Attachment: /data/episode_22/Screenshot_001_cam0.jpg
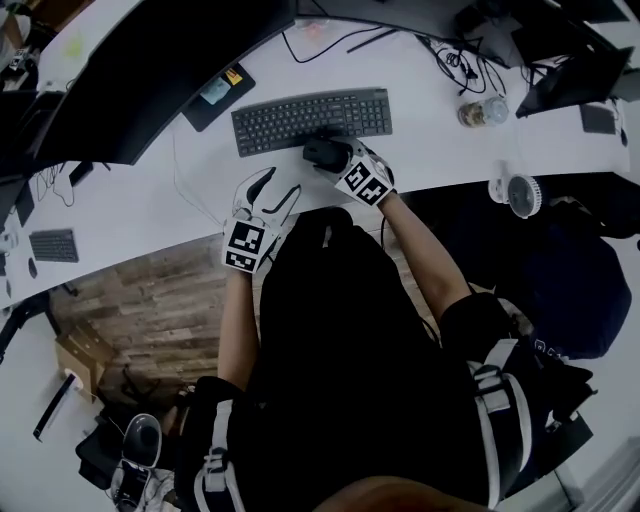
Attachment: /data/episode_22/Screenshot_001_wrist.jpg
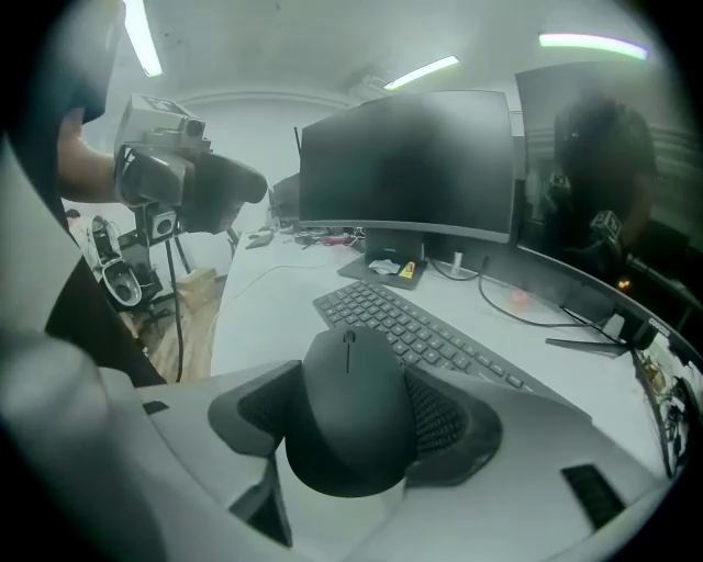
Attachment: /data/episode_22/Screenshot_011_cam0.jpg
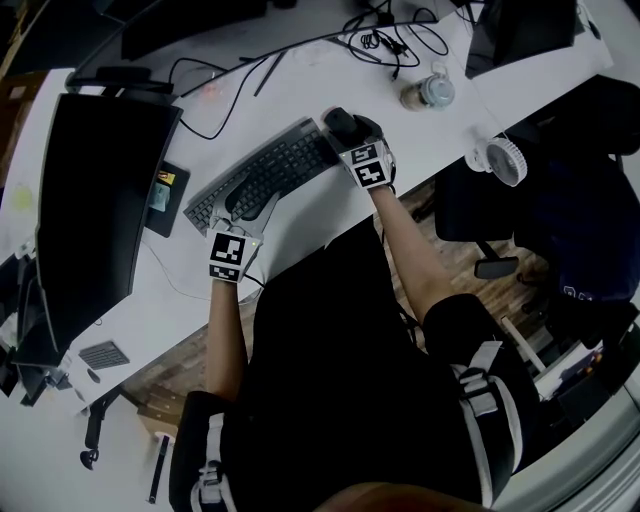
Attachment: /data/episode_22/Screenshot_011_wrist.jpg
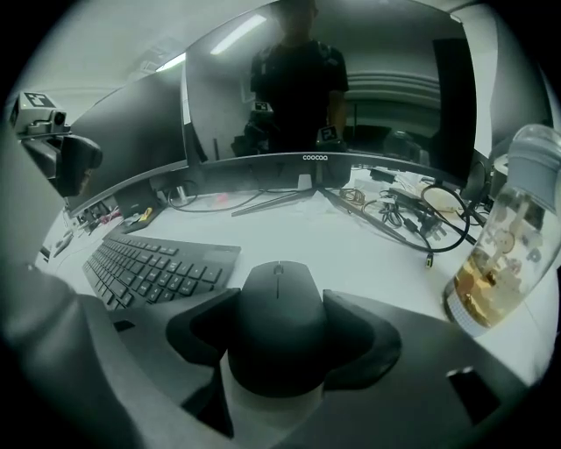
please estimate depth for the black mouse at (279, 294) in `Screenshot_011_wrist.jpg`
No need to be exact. 4 inches
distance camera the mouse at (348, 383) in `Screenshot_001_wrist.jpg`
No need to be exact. 3 inches
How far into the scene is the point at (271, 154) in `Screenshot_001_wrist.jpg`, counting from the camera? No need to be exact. 81 inches
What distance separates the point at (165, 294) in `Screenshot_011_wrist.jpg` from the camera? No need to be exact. 4 inches
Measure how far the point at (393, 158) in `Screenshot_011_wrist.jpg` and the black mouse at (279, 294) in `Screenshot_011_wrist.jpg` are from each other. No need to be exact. 10 inches
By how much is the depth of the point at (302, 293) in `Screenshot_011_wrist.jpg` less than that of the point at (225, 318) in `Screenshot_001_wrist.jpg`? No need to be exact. 7 inches
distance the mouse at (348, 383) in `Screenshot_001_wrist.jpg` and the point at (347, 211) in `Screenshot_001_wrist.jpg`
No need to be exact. 16 inches
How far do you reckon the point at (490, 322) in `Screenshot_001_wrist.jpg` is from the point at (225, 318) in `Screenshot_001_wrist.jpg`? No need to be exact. 20 inches
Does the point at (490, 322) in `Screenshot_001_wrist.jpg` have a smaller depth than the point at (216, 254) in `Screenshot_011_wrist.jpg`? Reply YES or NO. NO
